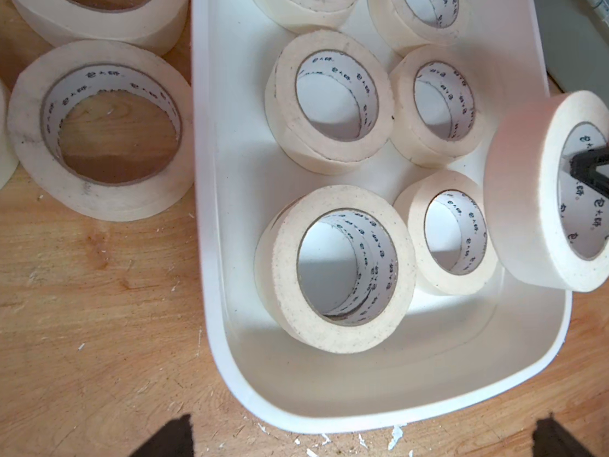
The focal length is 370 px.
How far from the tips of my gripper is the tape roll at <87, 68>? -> 11 in
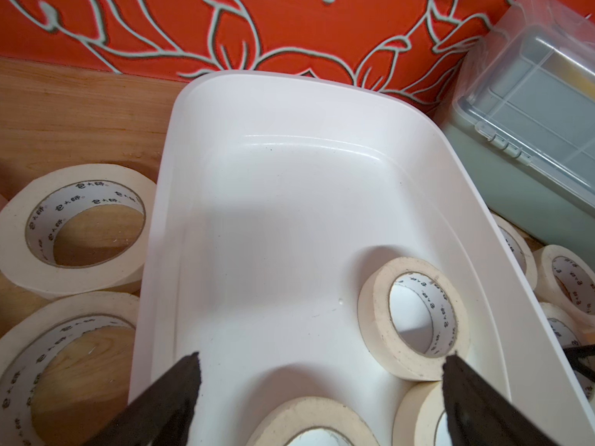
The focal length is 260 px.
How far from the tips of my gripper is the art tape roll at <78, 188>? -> 11 in
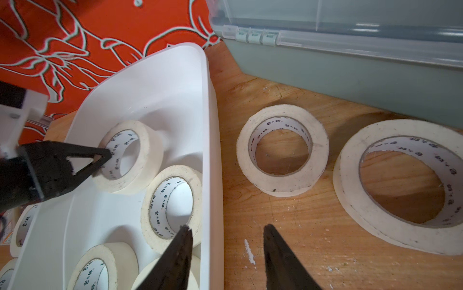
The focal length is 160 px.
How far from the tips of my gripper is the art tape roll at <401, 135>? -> 8 in
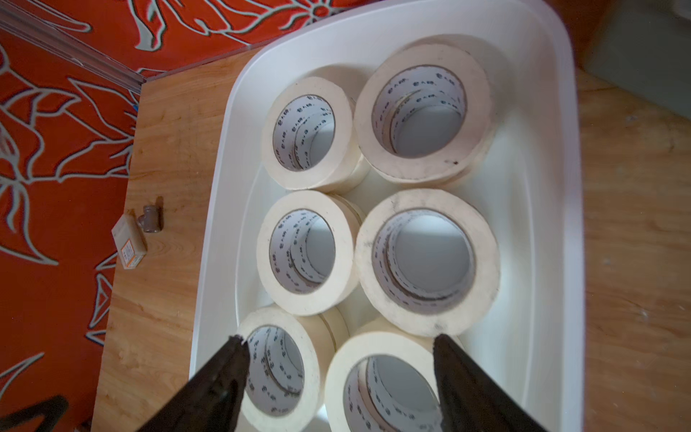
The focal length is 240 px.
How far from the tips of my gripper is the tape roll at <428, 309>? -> 5 in
